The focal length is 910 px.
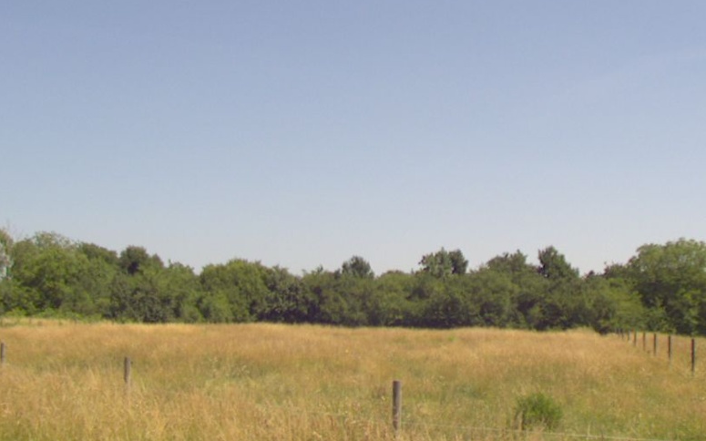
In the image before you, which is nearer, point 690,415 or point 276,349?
point 690,415

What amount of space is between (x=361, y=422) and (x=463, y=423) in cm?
213

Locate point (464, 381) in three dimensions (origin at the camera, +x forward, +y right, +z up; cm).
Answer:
(3135, 386, -543)

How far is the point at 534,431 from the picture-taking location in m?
18.2

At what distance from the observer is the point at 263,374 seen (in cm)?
3237

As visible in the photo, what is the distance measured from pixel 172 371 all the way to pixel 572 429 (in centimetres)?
1431

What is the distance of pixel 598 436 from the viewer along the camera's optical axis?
62.1 feet

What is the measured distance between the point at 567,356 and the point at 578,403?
30.4 ft

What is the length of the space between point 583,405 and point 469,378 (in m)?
6.68

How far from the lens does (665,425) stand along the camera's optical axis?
19.8 meters

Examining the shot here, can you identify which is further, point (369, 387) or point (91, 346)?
point (91, 346)

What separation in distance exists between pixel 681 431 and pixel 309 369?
17246 mm

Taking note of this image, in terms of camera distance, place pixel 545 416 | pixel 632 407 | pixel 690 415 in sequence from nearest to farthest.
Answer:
1. pixel 545 416
2. pixel 690 415
3. pixel 632 407

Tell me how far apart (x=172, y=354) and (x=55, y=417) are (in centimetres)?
2374

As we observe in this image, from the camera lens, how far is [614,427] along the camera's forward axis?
68.3 ft

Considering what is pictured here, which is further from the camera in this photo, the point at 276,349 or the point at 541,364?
the point at 276,349

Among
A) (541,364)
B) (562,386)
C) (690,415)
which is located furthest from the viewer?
(541,364)

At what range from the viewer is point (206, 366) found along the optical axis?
33.3 m

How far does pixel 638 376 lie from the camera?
3329 centimetres

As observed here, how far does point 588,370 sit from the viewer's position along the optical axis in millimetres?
30097

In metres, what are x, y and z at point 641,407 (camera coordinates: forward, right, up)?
(22.85, 7.29, -4.60)

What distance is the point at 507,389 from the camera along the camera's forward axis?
28.1 meters

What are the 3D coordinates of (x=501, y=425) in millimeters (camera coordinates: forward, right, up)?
(19609, 3226, -4331)
